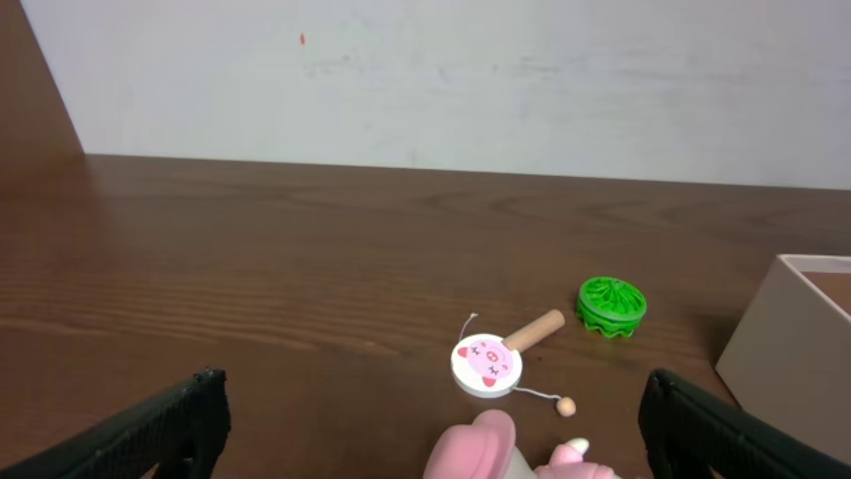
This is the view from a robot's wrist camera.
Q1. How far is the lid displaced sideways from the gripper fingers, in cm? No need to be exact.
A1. right: 14 cm

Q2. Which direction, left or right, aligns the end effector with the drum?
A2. right

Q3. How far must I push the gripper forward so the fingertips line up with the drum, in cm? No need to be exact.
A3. about 16 cm

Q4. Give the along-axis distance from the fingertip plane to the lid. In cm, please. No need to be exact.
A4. about 21 cm

